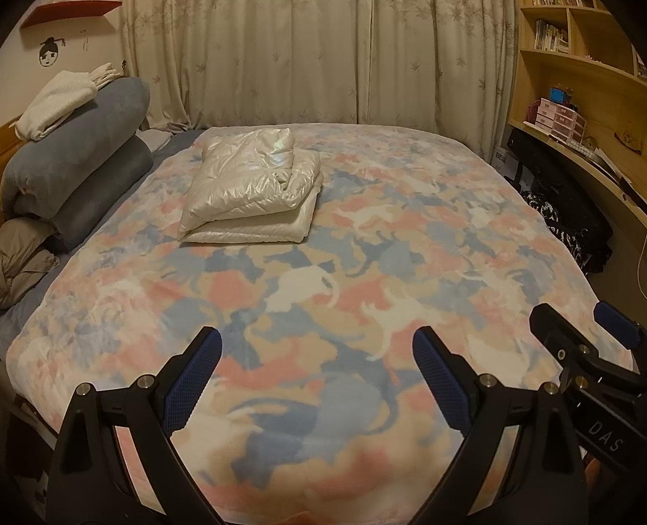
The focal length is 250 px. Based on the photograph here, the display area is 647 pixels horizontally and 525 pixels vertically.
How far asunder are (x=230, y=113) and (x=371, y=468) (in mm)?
2059

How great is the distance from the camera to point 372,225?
63.7 centimetres

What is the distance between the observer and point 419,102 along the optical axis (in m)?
1.398

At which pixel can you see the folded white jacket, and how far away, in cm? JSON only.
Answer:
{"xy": [252, 187], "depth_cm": 52.1}

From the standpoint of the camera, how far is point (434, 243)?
23.41 inches

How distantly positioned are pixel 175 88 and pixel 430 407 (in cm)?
218.5

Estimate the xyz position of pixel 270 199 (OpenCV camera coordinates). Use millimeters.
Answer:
(-115, -136, 527)

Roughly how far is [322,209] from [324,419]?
52.0cm

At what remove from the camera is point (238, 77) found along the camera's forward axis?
4.483ft

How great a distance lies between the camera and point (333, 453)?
10.55 inches

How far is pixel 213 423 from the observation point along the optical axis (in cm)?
28.1

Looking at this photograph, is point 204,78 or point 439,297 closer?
point 439,297

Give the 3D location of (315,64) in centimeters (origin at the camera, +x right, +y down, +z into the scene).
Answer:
(-5.1, -131.1, 129.6)

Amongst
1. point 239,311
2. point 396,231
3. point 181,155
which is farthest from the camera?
point 181,155

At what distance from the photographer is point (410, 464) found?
0.252 meters

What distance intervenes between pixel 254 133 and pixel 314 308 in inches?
20.01

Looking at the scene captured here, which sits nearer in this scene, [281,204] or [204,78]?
[281,204]

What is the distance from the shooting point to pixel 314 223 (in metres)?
0.629
